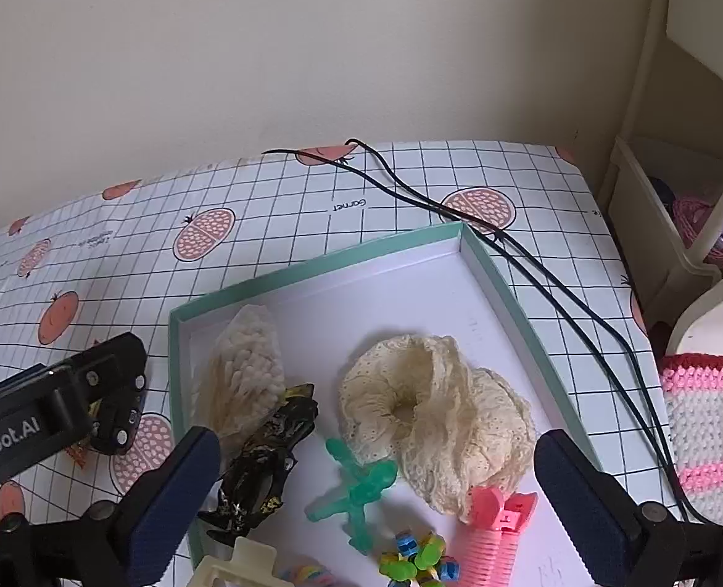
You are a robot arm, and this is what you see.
<question>Pick the nearer of the cream scrunchie near (429, 409) and the teal-rimmed box near (318, 267).</question>
<answer>the cream scrunchie</answer>
<question>Pick the nearer of pixel (149, 156) and the pink roller clip near (485, 563).</question>
<answer>the pink roller clip near (485, 563)</answer>
<question>Pick the nearer of pixel (413, 21) and the black-and-gold clip near (263, 458).</question>
<answer>the black-and-gold clip near (263, 458)</answer>
